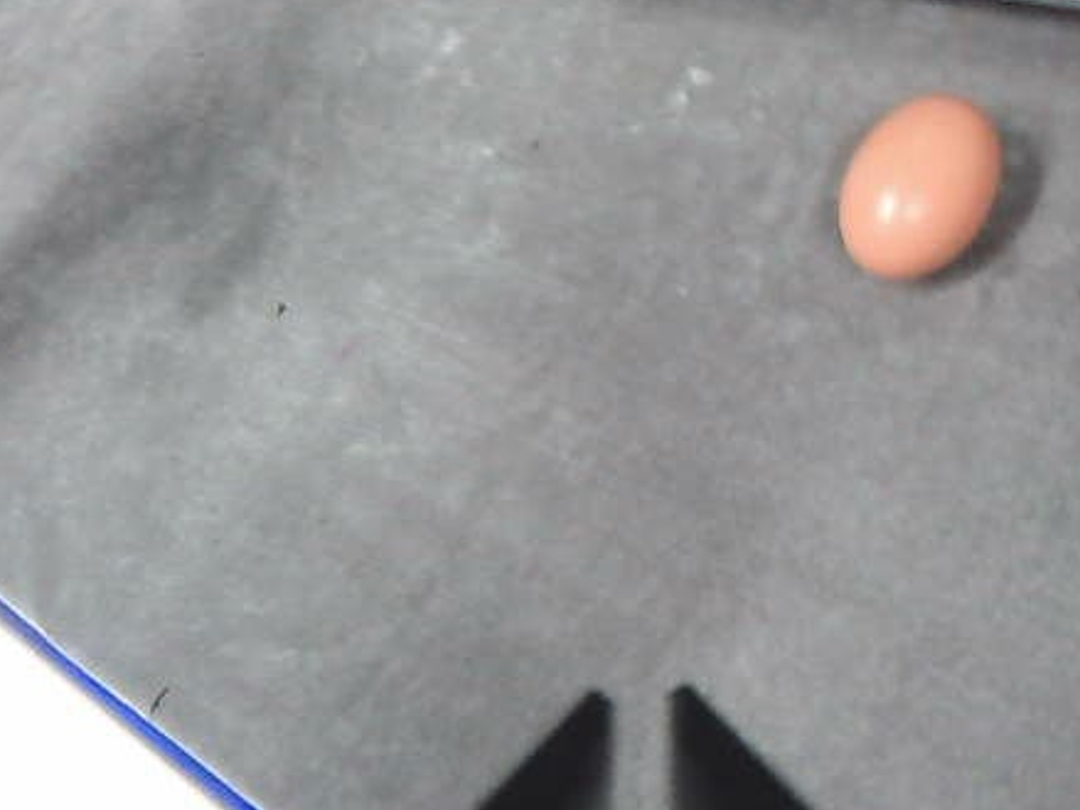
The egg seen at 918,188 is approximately 4.5cm in width.
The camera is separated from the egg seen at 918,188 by 32.2cm.
